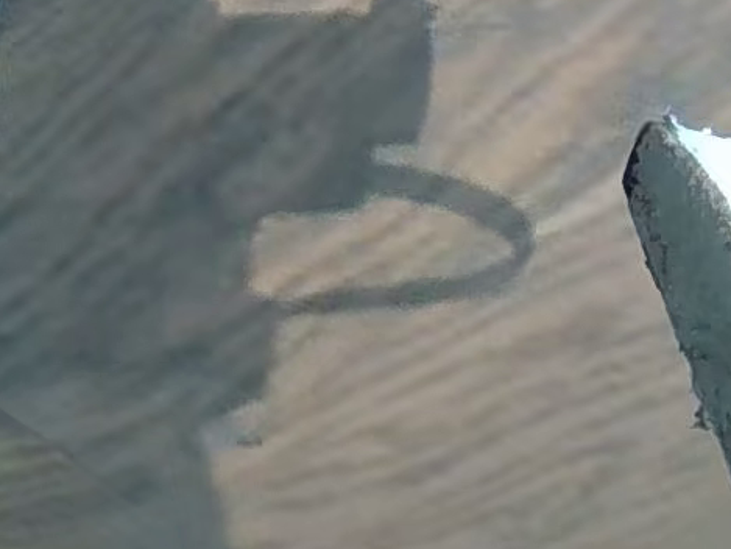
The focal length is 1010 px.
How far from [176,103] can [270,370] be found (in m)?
0.097

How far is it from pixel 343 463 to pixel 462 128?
0.126 metres

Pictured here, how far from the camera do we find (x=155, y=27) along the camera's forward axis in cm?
23.6

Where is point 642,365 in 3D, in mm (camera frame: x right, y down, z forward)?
(87, 29, 357)

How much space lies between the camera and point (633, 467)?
387mm

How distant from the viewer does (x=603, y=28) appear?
0.906ft

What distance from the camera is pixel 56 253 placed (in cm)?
26.6

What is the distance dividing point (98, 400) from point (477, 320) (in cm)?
11.9

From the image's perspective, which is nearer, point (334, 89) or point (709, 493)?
point (334, 89)

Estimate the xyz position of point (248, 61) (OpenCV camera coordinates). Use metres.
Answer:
(-0.030, -0.053, 0.249)

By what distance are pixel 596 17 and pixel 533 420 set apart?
0.469ft

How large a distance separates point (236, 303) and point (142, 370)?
3.6 centimetres

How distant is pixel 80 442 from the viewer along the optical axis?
1.009 feet

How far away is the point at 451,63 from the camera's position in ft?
0.878

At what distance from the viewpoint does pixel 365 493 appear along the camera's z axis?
35.7cm

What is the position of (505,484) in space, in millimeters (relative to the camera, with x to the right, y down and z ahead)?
(45, 73, 374)

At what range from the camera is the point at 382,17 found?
25.4 cm

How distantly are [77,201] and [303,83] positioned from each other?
6.7 centimetres

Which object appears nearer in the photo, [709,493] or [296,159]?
[296,159]

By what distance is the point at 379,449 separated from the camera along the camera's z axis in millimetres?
346

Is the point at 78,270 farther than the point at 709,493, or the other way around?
the point at 709,493
